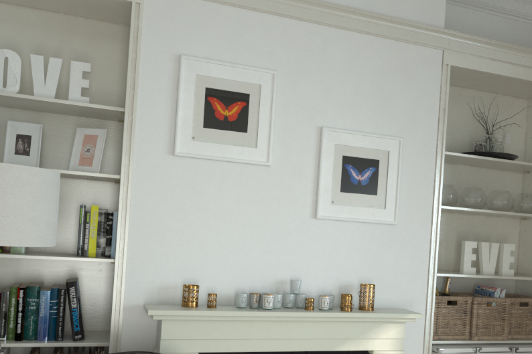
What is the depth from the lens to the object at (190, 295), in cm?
289.2
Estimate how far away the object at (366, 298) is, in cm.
323.8
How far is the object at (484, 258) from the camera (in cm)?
383.1
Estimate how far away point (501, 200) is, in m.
3.813
